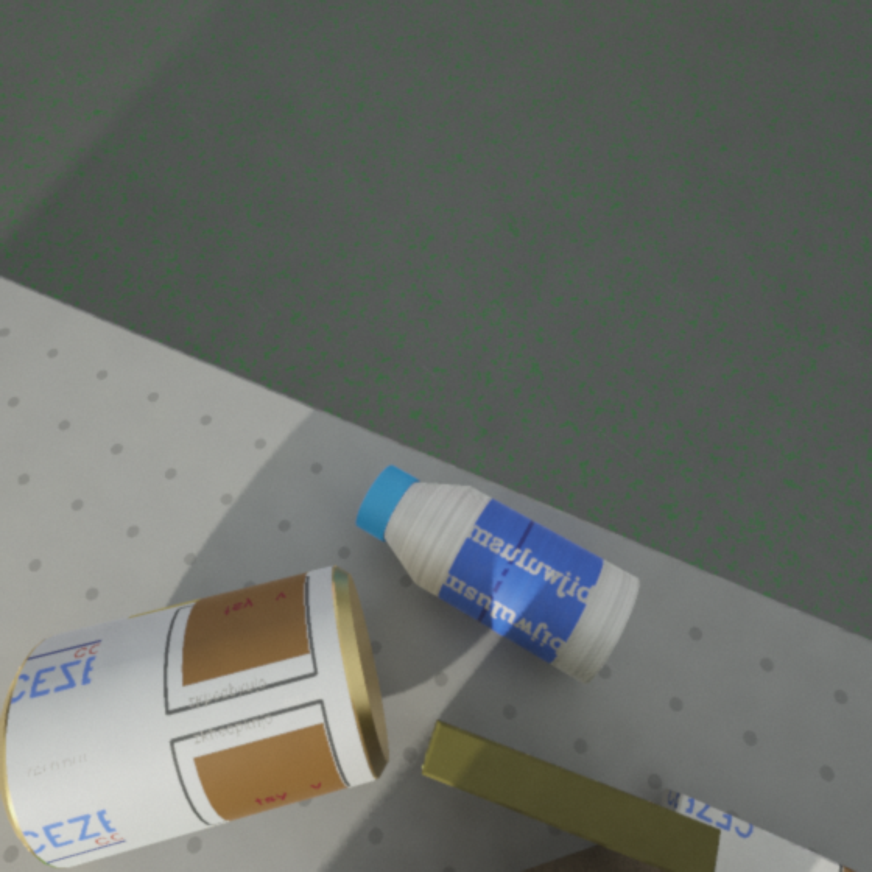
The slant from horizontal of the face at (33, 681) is 29 deg.
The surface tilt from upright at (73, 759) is 79 deg.
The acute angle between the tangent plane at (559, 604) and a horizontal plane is 16 deg.
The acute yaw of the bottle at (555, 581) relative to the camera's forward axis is 60 deg.
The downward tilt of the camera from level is 66 deg.
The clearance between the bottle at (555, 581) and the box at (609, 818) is 0.030 meters.
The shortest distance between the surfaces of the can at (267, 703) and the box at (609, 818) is 0.012 meters.
